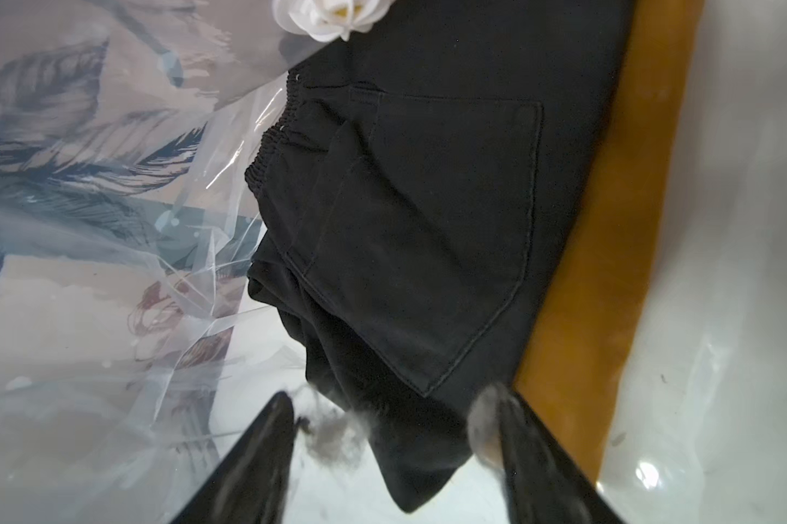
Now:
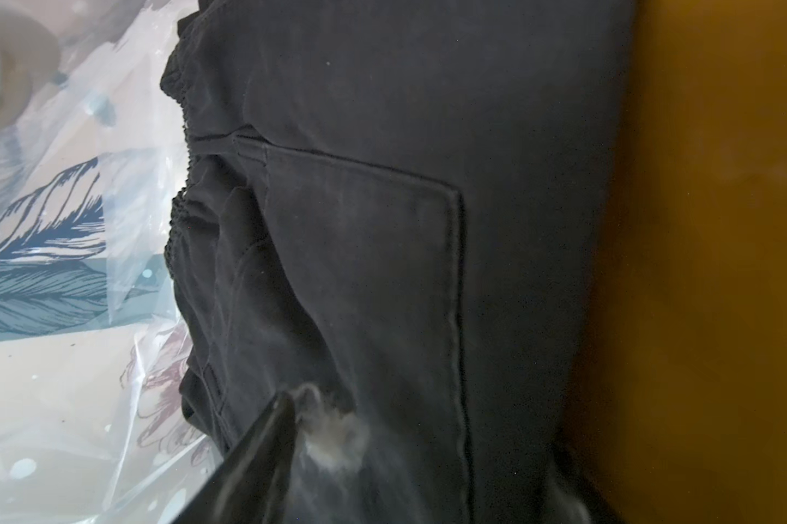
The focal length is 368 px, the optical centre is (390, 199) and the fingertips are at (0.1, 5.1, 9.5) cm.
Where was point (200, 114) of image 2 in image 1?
[319, 71]
